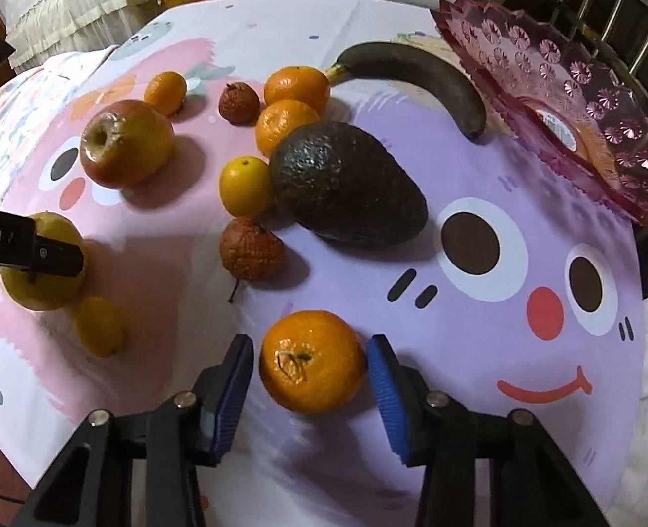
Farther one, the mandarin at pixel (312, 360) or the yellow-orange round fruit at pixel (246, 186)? The yellow-orange round fruit.
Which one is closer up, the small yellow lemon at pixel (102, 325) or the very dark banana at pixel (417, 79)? The small yellow lemon.
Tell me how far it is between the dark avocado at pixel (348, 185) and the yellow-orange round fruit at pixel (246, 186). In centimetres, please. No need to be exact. 5 centimetres.
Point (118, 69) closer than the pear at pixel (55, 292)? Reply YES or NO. NO.
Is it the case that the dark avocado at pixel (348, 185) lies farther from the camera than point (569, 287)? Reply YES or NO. NO.
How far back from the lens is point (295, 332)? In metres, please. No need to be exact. 0.11 metres.
